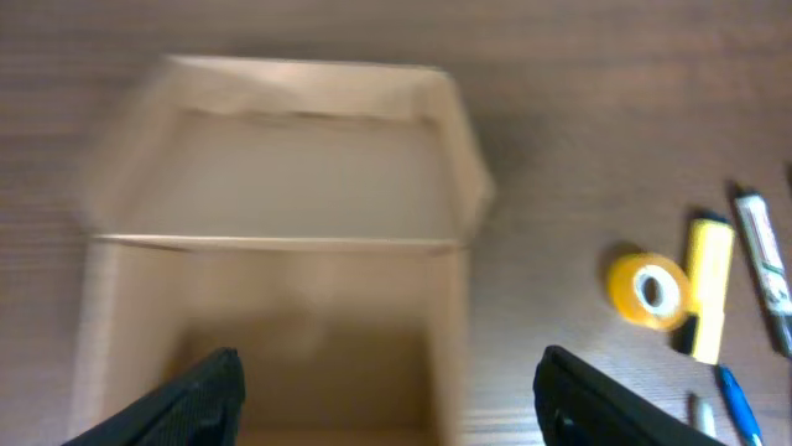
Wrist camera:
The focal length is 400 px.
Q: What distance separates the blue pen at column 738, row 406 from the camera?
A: approximately 311 mm
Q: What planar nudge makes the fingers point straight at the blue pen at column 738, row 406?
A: right by 267 mm / down by 193 mm
